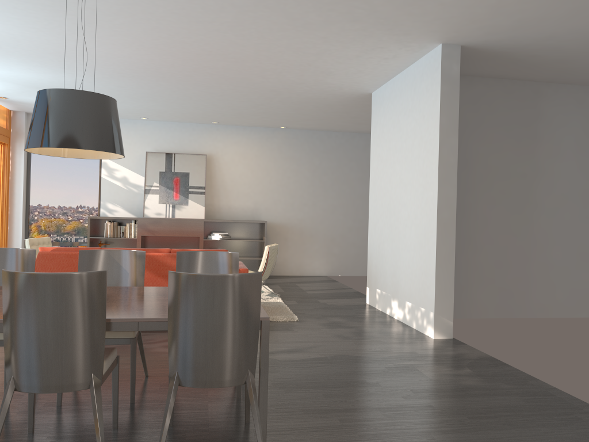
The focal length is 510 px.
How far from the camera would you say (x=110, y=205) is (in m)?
10.3

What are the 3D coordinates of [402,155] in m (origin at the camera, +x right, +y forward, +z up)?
(1.36, 6.40, 0.76)

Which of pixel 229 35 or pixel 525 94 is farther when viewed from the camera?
pixel 525 94

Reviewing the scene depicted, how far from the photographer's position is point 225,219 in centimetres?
1071

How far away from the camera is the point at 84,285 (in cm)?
241

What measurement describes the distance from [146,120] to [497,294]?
292 inches

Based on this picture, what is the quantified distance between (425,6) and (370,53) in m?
1.37

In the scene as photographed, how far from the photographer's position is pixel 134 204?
1038 cm

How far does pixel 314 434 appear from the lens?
2.95m

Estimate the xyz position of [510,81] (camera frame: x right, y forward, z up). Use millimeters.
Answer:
(2849, 6728, 1781)

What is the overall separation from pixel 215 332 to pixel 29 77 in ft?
21.0

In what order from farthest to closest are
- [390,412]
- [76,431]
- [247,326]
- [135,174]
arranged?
[135,174], [390,412], [76,431], [247,326]

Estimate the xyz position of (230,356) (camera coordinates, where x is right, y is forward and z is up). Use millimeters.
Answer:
(-318, 2555, -701)

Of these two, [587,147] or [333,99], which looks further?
[333,99]

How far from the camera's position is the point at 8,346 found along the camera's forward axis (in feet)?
7.94

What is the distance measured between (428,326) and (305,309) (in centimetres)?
193

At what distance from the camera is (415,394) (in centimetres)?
367

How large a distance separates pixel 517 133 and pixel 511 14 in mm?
2456

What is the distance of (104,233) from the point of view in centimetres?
1013

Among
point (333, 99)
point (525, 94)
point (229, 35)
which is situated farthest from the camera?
point (333, 99)

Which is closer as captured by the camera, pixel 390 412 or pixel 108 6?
pixel 390 412

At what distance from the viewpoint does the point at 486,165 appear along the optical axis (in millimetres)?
6670

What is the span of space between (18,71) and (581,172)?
25.6 ft
